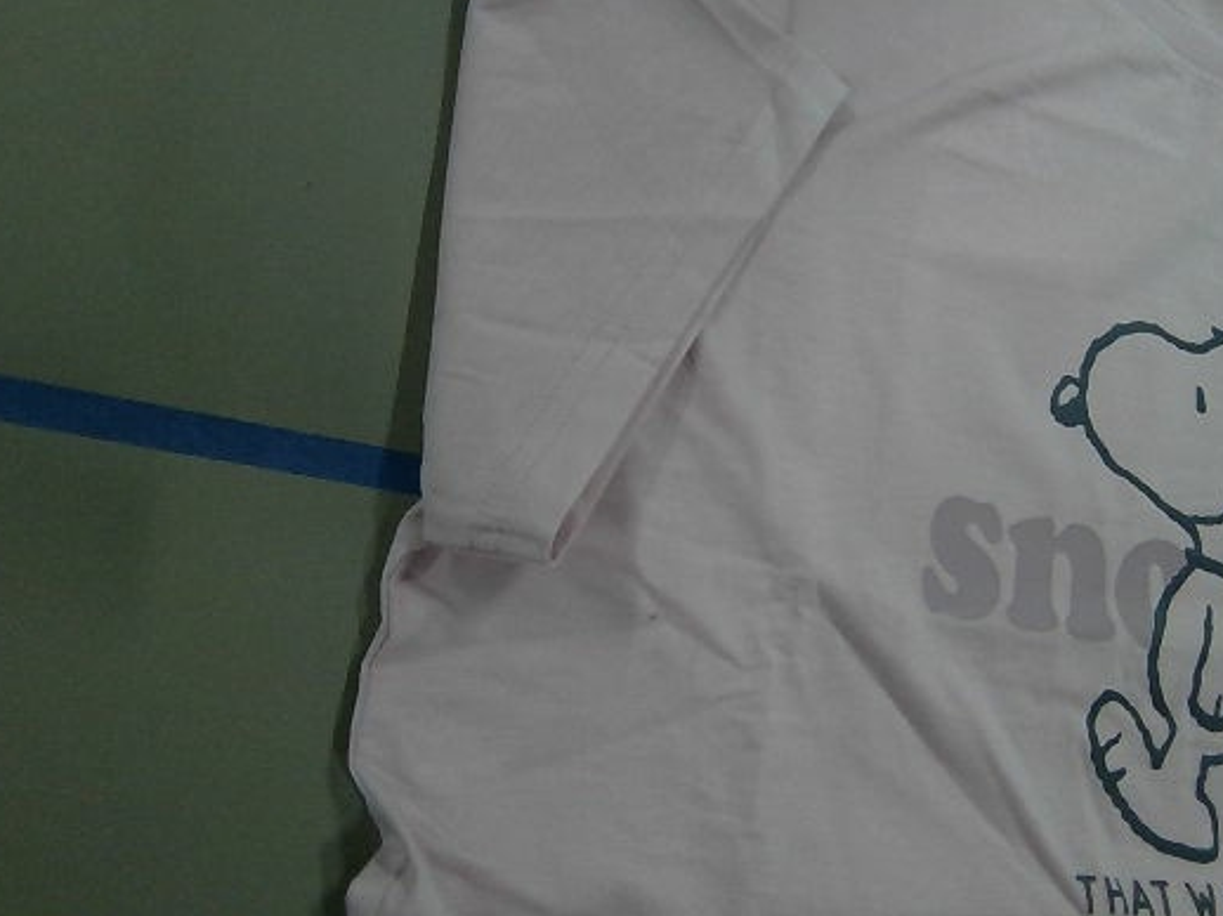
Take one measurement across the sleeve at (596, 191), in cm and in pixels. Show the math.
Actual span ~ 9.1 cm
Endpoints: (449, 173), (770, 213)
Span in the image = sqrt((770 - 449)**2 + (213 - 173)**2) = 323 px
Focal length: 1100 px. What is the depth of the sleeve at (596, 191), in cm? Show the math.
Depth = focal length * actual span / span in the image = 1100 * 9.1 / 323 = 31.0 cm
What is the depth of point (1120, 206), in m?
0.365
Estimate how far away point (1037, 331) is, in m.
0.343
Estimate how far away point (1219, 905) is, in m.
0.329
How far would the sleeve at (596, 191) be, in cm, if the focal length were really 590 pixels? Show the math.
Depth = focal length * actual span / span in the image = 590 * 9.1 / 323 = 16.6 cm
